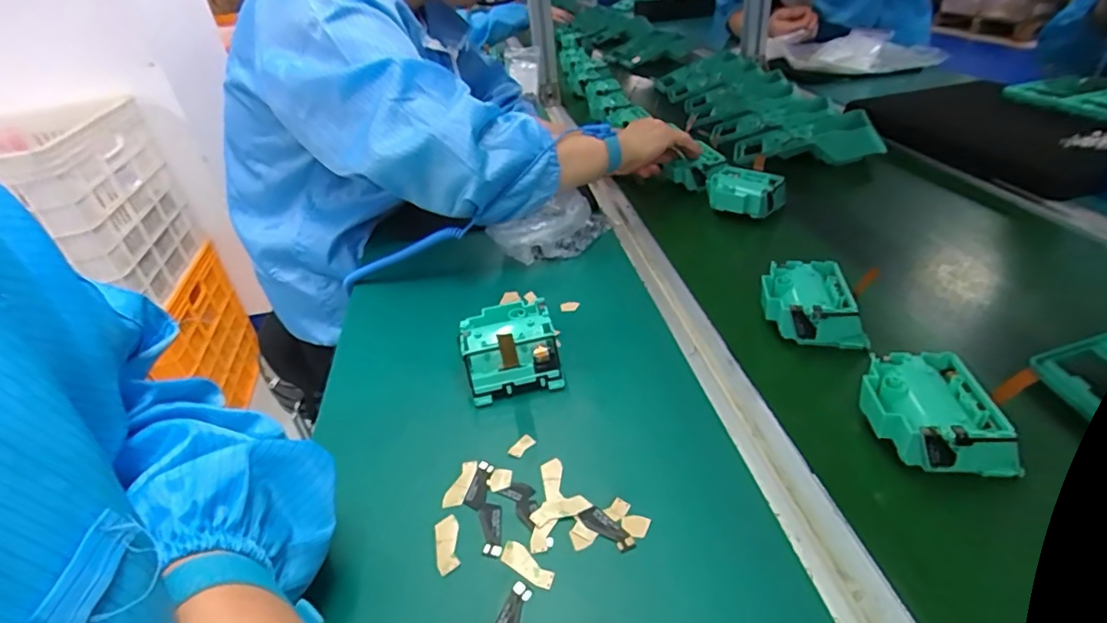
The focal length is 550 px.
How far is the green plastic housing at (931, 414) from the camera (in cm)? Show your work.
Endpoints: (862, 414), (1005, 415)
True span ~ 9.3 cm
Span in the image = sqrt((1005 - 862)**2 + (415 - 414)**2) = 143 px
Depth = focal length * true span / span in the image = 550 * 9.3 / 143 = 35.8 cm
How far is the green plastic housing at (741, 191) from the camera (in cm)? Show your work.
Endpoints: (705, 185), (785, 202)
True span ~ 9.8 cm
Span in the image = sqrt((785 - 705)**2 + (202 - 185)**2) = 82 px
Depth = focal length * true span / span in the image = 550 * 9.8 / 82 = 65.7 cm
